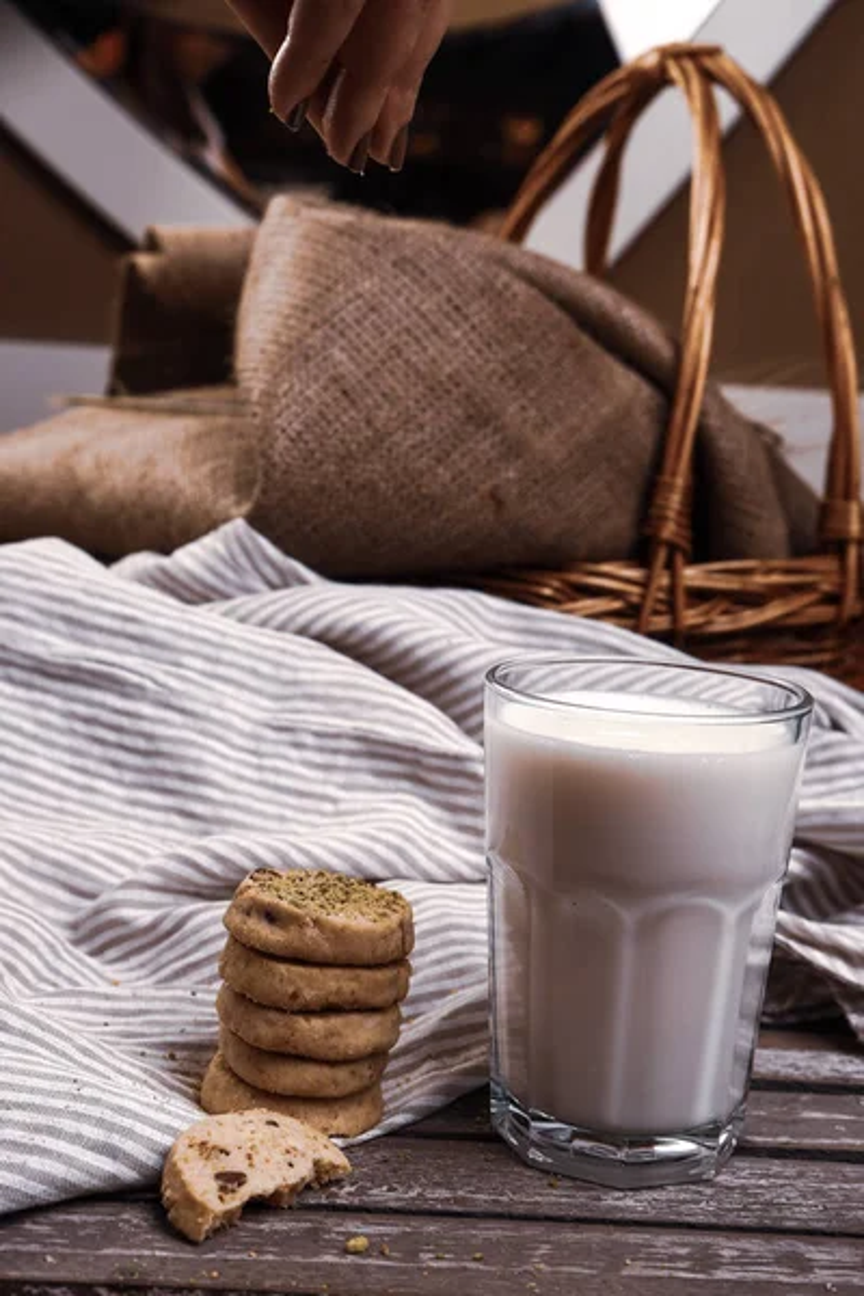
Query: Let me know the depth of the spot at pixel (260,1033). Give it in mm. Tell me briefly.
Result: Somewhere near 647 millimetres.
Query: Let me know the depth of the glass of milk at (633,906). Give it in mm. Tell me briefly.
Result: Approximately 642 millimetres.
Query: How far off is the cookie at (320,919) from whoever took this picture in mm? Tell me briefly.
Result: 641 millimetres, roughly.
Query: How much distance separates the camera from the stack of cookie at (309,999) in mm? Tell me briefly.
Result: I'd estimate 642 millimetres.
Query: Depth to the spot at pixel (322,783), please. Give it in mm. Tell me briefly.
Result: The depth is 858 millimetres.
